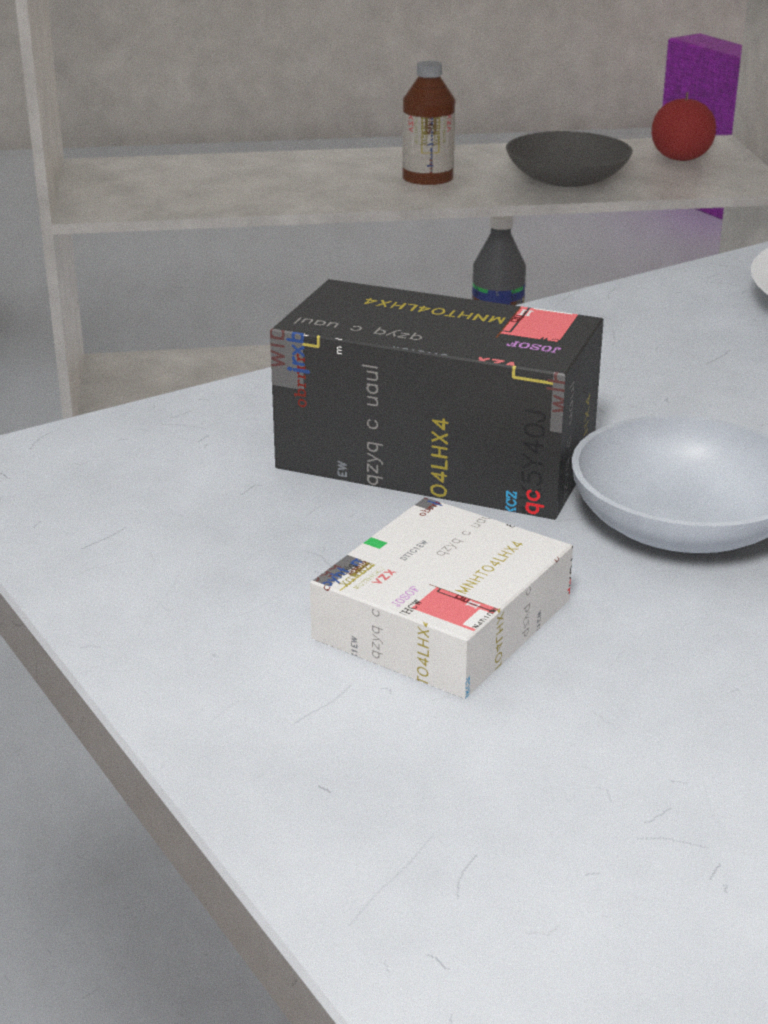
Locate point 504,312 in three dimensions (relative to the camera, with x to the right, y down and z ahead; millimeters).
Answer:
(56, -93, 718)

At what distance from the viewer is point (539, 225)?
11.255 feet

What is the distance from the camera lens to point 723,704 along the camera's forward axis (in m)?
0.575

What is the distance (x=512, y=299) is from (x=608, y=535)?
4.357 ft

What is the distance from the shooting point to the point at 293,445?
0.726m

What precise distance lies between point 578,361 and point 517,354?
0.089ft

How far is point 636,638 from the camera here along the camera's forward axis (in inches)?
24.12

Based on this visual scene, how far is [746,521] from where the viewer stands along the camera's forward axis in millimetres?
637

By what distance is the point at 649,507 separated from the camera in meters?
0.696

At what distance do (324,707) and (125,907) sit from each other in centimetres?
110.1

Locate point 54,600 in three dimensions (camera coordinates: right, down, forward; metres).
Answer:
(-0.136, 0.036, 0.637)

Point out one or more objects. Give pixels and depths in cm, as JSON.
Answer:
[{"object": "box", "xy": [435, 395], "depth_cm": 68.6}]

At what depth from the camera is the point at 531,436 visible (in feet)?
2.224

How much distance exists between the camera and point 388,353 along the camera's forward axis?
0.685m

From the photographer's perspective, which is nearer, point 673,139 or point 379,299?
point 379,299

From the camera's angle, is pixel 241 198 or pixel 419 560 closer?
pixel 419 560

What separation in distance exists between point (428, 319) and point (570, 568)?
0.493 ft

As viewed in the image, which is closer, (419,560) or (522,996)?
(522,996)
